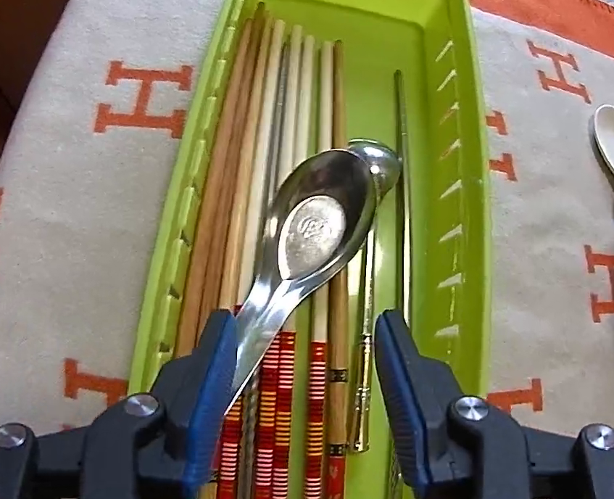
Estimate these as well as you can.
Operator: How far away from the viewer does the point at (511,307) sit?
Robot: Approximately 20.5 centimeters.
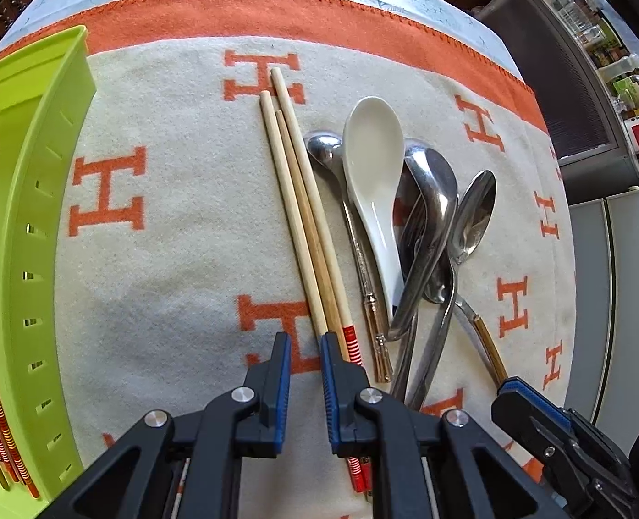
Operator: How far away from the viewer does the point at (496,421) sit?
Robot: Approximately 9.8 centimeters.
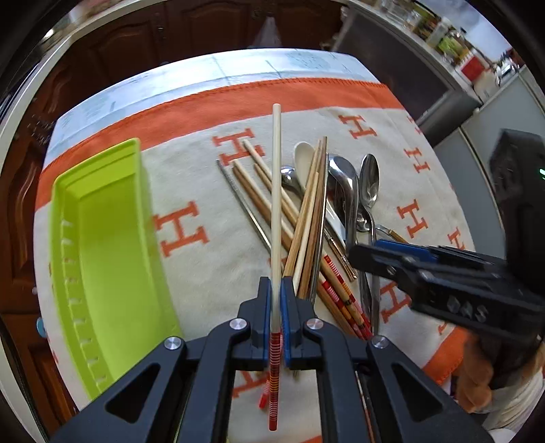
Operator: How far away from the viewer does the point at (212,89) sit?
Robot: Approximately 23.7 centimeters.
